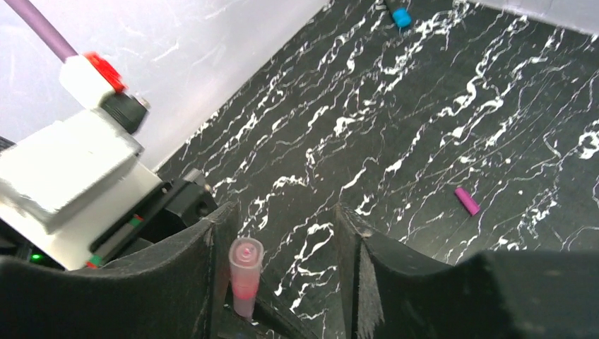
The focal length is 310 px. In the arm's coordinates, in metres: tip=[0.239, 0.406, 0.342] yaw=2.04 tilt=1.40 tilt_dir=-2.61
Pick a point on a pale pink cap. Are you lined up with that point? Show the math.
Pale pink cap: at (245, 275)
Spot straight below the gripper: (373, 295)
Offset right in the picture ≈ -0.014 m
Offset up in the picture ≈ -0.032 m, ignoring height (the point only appears above the landing spot because of the viewpoint)
Picture right, in the arm's axes = (cos(yaw), sin(yaw)) = (cos(2.04), sin(2.04)) = (-0.452, 0.892)
Picture up, in the arm's axes = (-sin(yaw), cos(yaw)) = (-0.892, -0.452)
Move = offset right × picture right + offset up × picture up = -0.014 × (-0.452, 0.892) + (-0.032) × (-0.892, -0.452) = (0.035, 0.002) m
Goal = tip + move = (0.239, 0.406) + (0.035, 0.002) = (0.274, 0.408) m
Distance to move = √(0.035² + 0.002²) = 0.035 m
Lined up (within 0.02 m)? 0.035 ≥ 0.02, so no
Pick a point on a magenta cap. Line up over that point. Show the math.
Magenta cap: at (466, 200)
Spot straight below the gripper: (373, 295)
Offset right in the picture ≈ 0.143 m
Offset up in the picture ≈ 0.112 m
Picture right, in the arm's axes = (cos(yaw), sin(yaw)) = (cos(2.04), sin(2.04)) = (-0.452, 0.892)
Picture up, in the arm's axes = (-sin(yaw), cos(yaw)) = (-0.892, -0.452)
Move = offset right × picture right + offset up × picture up = 0.143 × (-0.452, 0.892) + 0.112 × (-0.892, -0.452) = (-0.165, 0.077) m
Goal = tip + move = (0.239, 0.406) + (-0.165, 0.077) = (0.074, 0.483) m
Distance to move = √((-0.165)² + 0.077²) = 0.182 m
Lined up to begin with (within 0.02 m)? 0.182 ≥ 0.02, so no
